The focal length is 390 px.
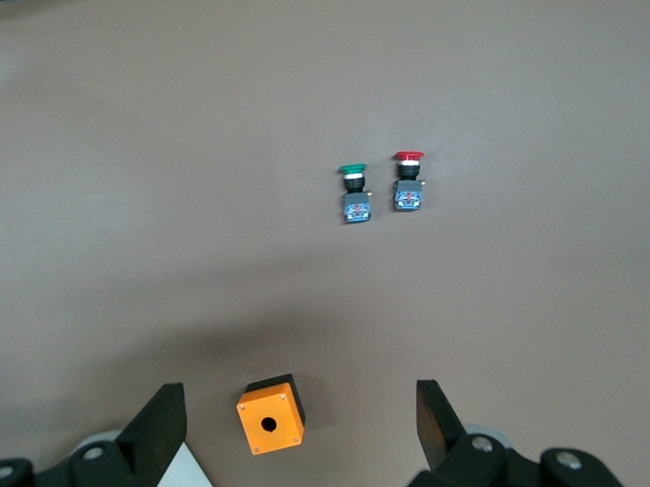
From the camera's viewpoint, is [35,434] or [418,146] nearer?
[418,146]

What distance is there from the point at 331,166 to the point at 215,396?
1.289 feet

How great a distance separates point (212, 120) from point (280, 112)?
9.8 centimetres

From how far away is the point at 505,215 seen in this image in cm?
54.8

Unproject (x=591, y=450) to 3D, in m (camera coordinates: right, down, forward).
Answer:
(0.396, 0.309, 0.584)

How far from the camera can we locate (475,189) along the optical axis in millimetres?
546

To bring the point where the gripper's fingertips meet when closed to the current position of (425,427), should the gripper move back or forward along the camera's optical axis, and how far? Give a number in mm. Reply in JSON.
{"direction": "back", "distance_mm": 20}

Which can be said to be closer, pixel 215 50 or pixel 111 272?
pixel 215 50

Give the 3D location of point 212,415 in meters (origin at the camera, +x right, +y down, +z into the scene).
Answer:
(-0.180, 0.267, 0.612)

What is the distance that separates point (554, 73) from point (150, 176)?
0.579 metres

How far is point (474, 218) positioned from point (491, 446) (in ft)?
1.594

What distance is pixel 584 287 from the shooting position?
0.554 m

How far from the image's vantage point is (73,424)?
629mm

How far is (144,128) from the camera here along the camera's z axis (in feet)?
1.849

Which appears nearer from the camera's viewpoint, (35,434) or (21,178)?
(21,178)

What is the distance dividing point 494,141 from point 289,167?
285 millimetres

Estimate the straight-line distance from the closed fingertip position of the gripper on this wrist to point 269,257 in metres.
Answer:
0.421

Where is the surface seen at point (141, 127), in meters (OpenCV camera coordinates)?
(-0.268, -0.170, 0.564)

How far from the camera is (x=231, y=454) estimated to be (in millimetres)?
619

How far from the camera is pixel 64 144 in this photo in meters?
0.574

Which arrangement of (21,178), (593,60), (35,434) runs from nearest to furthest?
(593,60)
(21,178)
(35,434)

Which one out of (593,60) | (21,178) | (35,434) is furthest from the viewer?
(35,434)

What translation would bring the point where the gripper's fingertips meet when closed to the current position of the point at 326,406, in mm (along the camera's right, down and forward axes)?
(9, 187, 436)

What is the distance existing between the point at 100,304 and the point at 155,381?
5.81 inches

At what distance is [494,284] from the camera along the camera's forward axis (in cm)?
56.1

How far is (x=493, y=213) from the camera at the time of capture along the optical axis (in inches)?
21.62

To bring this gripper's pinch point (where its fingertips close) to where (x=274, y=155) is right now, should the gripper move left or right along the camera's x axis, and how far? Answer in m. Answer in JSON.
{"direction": "left", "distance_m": 0.064}
